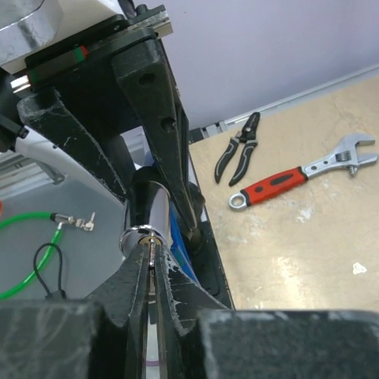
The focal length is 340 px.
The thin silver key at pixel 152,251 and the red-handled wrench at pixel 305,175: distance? 50 centimeters
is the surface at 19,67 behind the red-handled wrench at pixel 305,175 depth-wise No
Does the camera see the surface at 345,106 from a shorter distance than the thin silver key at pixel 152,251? No
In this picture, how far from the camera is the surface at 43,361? 3 centimeters
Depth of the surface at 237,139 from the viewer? 67 centimeters
